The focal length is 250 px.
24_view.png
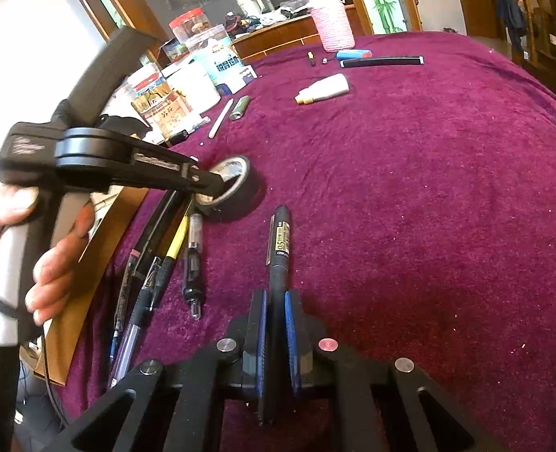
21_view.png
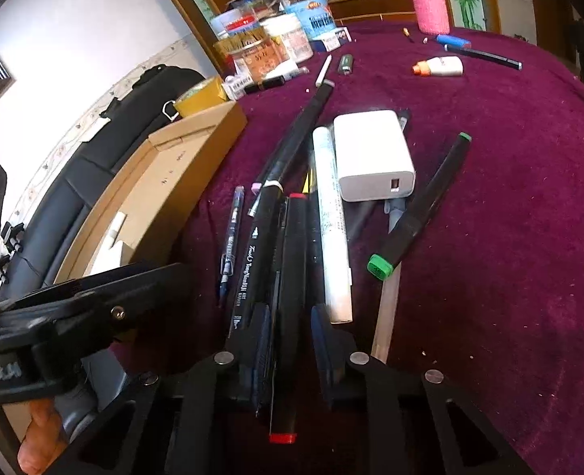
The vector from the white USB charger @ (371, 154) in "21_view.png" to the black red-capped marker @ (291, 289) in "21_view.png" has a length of 91 millimetres.
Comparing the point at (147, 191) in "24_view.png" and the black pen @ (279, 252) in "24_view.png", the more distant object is the point at (147, 191) in "24_view.png".
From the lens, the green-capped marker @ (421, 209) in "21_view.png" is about 127 millimetres away.
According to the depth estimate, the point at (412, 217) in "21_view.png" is 125 millimetres from the camera.
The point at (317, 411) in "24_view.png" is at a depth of 92 millimetres.
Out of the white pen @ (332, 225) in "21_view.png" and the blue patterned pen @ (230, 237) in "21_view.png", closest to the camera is the white pen.
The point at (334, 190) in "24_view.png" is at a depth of 182 millimetres.
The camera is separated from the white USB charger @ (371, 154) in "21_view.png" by 136 millimetres.
